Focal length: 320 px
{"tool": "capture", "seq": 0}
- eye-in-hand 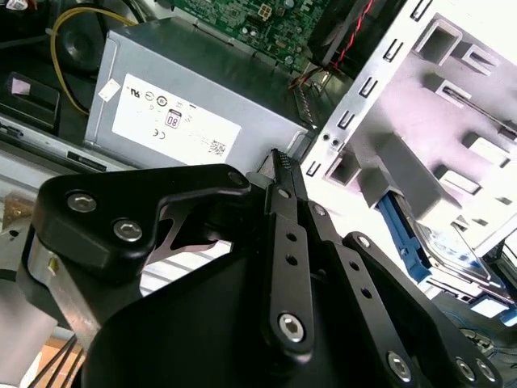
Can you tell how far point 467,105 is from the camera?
34.3 centimetres.

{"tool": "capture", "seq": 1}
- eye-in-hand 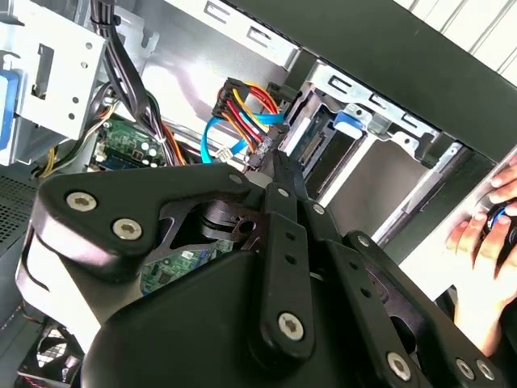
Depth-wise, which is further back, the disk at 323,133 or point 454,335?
The disk at 323,133.

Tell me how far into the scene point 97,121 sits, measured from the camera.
31.6 centimetres.

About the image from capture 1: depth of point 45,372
32.6 centimetres.

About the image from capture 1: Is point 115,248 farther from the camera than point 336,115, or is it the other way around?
Point 336,115.

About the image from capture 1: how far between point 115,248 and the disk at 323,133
15.3 centimetres.

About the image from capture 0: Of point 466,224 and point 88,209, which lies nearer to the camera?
Point 88,209.

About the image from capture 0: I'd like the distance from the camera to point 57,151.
21.4 centimetres.

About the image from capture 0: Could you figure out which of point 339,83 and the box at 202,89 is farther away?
Point 339,83.

